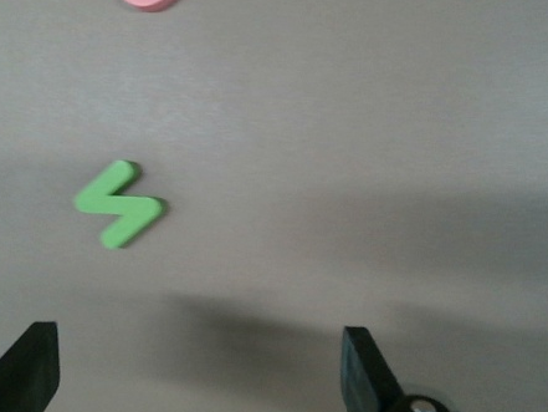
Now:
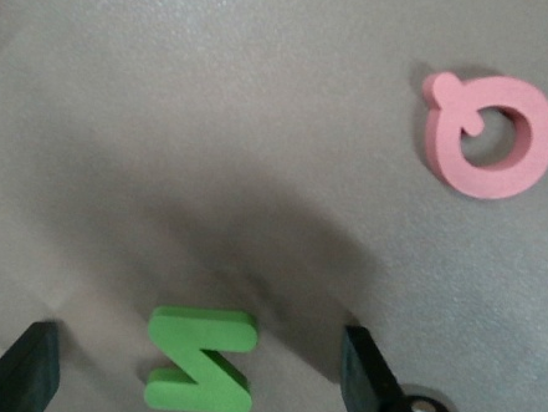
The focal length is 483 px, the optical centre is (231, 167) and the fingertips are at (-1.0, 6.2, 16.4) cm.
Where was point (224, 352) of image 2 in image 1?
[123, 187]
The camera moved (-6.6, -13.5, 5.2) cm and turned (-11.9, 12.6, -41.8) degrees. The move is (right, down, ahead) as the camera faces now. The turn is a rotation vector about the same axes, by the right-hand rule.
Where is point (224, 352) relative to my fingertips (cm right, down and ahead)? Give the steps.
Same point in image 1: (123, 187)
Lens distortion: small
With the camera's turn undone = (123, 187) rotated by (11.9, -12.6, 41.8) degrees = (62, -34)
Shift in y = -34 − 352 = -386 px
Pixels from centre = -34 − 167 = -201 px
Depth = (focal length × move down − pixels from centre × move ahead) / shift = (483 × (-13.5) − (-201) × 5.2) / (-386) = (-6520.5 − (-1045.2)) / (-386) = -5475.3 / (-386) = 14.2 cm
Right of the camera = (x − centre x) × depth / focal length = (224 − 231) × 14.2 / 483 = -0.2 cm
Down from the camera = (y − centre y) × depth / focal length = (352 − 167) × 14.2 / 483 = 5.4 cm
Offset = (right, down, depth) − fingertips = (-0.2, 5.4, 14.2) − (-1.0, 6.2, 16.4) = (0.8, -0.8, -2.2) cm
Would the fingertips close on that exact spot? yes
